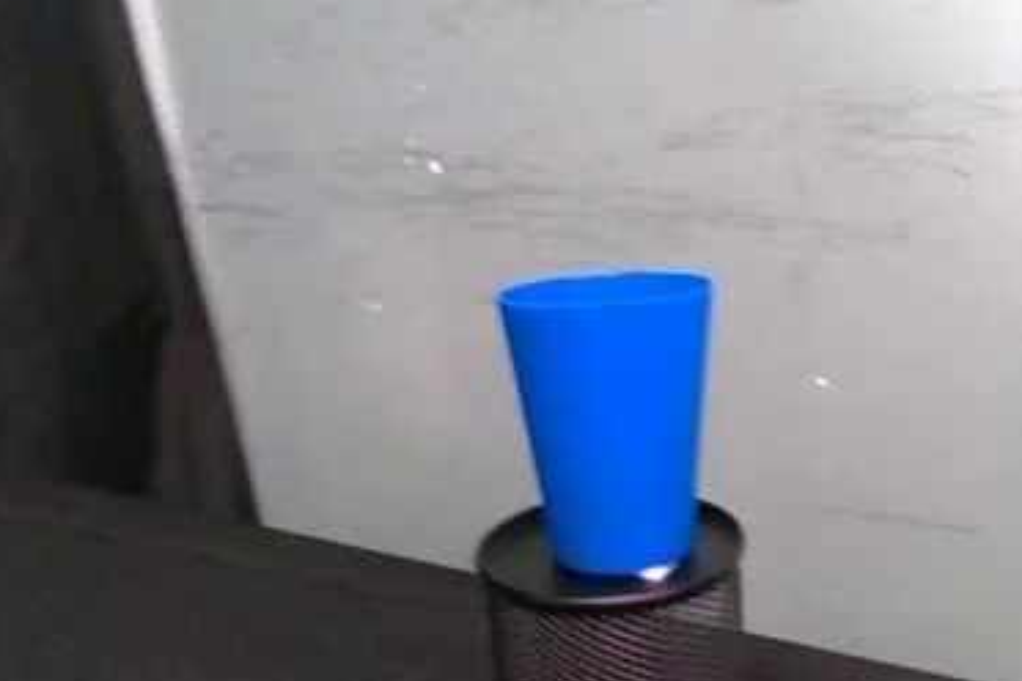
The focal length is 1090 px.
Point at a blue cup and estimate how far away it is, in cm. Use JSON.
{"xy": [605, 344], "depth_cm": 29.2}
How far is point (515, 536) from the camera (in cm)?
35.6
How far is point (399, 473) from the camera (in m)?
0.987
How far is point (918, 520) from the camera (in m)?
0.722
